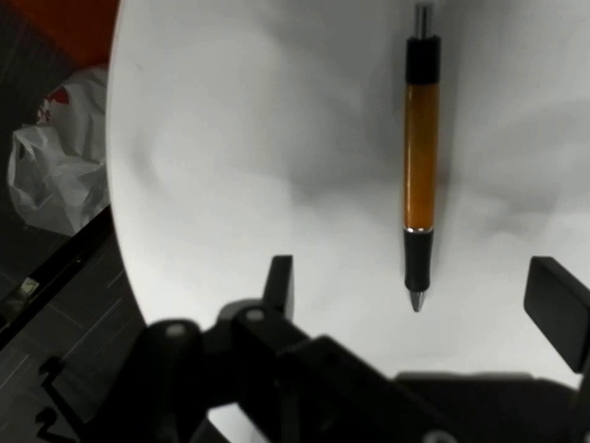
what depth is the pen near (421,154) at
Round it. It's about 17 centimetres away.
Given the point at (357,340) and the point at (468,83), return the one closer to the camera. It's the point at (468,83).
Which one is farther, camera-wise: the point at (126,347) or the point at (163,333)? The point at (126,347) is the more distant one.
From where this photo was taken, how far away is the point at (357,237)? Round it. 21 centimetres, roughly.
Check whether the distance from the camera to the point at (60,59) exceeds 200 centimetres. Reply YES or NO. NO
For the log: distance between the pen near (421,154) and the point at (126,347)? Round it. ~167 centimetres
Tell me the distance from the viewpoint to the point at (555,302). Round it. Somewhere near 14 centimetres.
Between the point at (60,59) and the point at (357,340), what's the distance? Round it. About 109 centimetres, straight-line.
